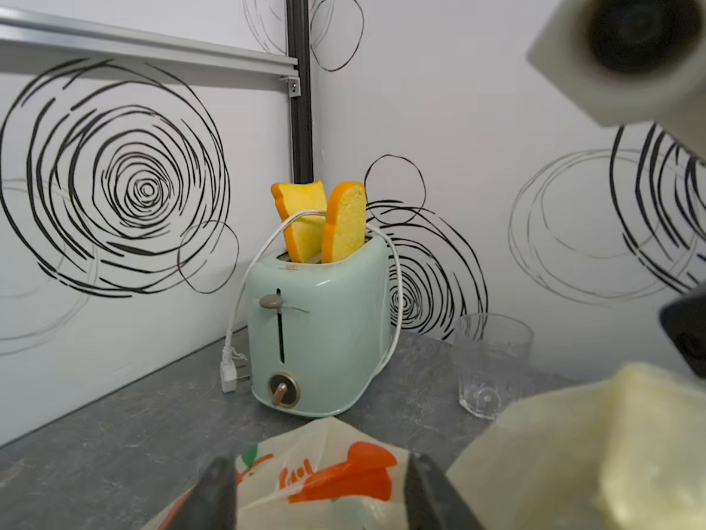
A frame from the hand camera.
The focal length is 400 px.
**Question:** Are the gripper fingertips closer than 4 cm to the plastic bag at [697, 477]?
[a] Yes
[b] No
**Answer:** b

